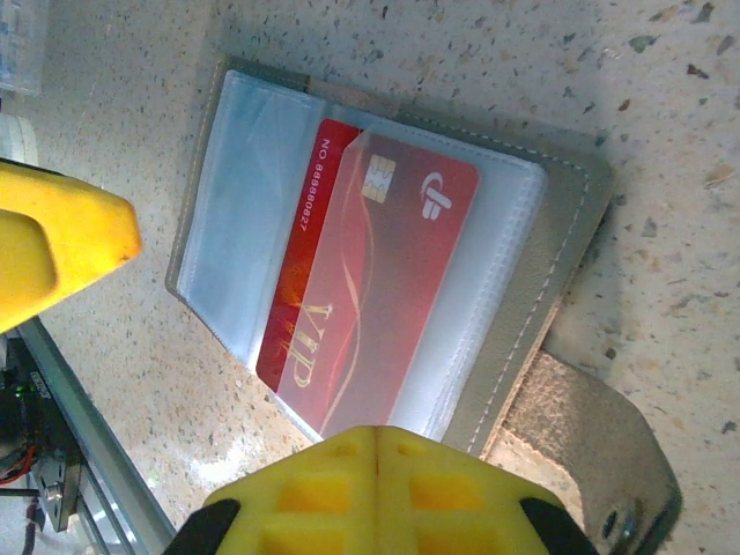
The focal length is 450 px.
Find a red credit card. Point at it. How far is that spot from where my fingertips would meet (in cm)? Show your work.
Where the fingertips would meet: at (378, 450), depth ≈ 9.3 cm
Red credit card: at (371, 248), depth ≈ 11.8 cm
Forward = object depth - fingertip depth = 11.8 - 9.3 = 2.5 cm
Right of the fingertips ≈ -0.1 cm
Down from the fingertips ≈ -4.3 cm
Straight-line distance = √(forward² + right² + down²) = √(2.5² + (-0.1)² + (-4.3)²) = 5.0 cm
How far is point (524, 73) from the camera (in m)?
0.102
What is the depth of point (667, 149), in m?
0.084
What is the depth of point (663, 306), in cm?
8.5
